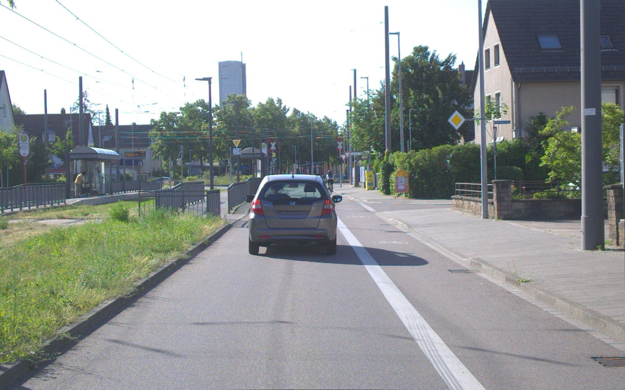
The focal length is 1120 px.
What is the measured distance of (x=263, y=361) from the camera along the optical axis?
923 centimetres

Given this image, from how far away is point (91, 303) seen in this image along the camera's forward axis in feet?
39.7

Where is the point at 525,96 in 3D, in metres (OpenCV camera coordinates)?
(10.95, -4.80, 56.85)

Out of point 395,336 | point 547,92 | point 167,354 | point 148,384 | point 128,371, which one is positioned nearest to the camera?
point 148,384

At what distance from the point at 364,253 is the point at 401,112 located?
168ft

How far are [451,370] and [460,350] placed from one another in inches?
40.1

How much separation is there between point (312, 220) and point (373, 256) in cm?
149

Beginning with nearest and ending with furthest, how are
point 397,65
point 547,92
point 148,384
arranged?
point 148,384, point 547,92, point 397,65

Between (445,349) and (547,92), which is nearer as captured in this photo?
(445,349)

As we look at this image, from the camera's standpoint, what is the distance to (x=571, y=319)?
476 inches

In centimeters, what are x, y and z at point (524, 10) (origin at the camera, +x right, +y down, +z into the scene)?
(1162, -972, 6045)

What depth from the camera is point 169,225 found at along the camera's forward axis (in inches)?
890

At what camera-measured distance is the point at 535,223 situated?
1128 inches

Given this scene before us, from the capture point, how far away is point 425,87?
241ft

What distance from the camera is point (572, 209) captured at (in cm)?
3118

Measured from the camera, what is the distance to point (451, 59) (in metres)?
74.7

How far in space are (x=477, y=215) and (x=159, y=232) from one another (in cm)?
1444

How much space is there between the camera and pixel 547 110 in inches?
2237

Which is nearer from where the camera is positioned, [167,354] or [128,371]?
[128,371]

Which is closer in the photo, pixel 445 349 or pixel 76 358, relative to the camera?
pixel 76 358

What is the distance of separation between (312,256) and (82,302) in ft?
28.6

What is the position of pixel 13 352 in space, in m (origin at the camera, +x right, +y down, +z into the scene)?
(-2.33, 1.25, 8.73)

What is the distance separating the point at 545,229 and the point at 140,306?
14.7 metres
